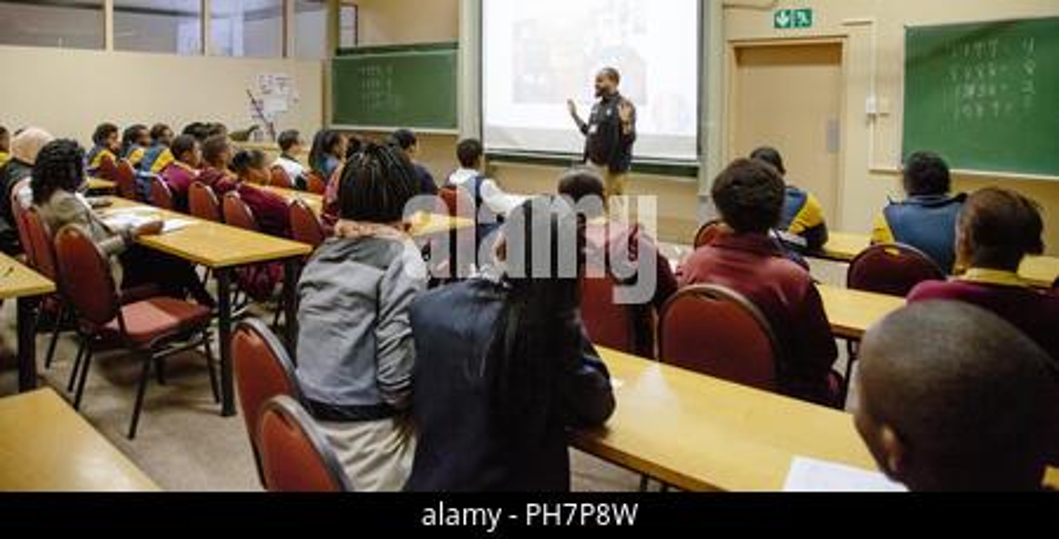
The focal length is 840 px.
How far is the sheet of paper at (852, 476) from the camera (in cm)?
143.5
